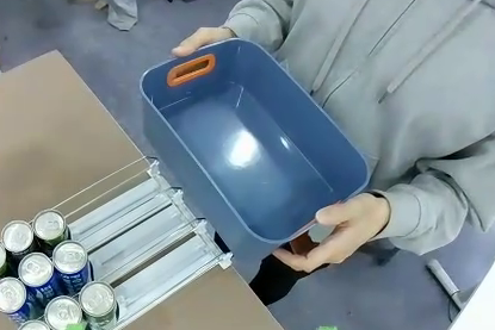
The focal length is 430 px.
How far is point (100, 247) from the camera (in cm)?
75.4
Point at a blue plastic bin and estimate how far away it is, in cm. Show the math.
Pixel: (255, 151)
Opposite edges: (175, 60), (312, 221)
Span in pixels = √((312 − 175)² + (221 − 60)²) = 211 px
Physical span ≈ 28.8 cm
Distance = focal length × physical span / span in pixels = 430 × 28.8 / 211 = 58.7 cm
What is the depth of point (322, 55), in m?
0.558
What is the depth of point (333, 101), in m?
0.567
